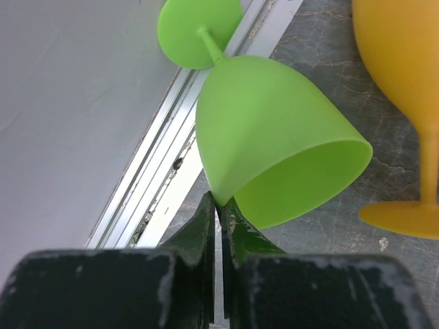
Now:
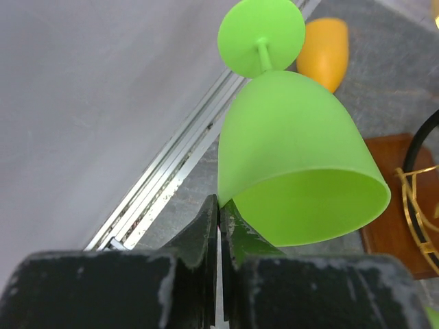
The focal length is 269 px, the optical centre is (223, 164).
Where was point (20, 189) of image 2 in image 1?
out of view
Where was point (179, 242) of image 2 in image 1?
on the gripper
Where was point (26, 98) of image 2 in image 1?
out of view
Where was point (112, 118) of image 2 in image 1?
out of view
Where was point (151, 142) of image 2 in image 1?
[76, 211]
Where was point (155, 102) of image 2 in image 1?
[16, 188]
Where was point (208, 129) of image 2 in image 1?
[174, 170]
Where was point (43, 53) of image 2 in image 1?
out of view
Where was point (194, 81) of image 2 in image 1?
[120, 94]
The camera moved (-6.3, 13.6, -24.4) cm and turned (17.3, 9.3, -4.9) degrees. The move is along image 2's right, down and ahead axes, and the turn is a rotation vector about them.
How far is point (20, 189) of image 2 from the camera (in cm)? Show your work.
Match in image 1: out of view, so can't triangulate
Depth by eye ≈ 26.1 cm
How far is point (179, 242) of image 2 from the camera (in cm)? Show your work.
Match in image 1: it moves with the camera, so can't triangulate
Depth by eye ≈ 8.2 cm
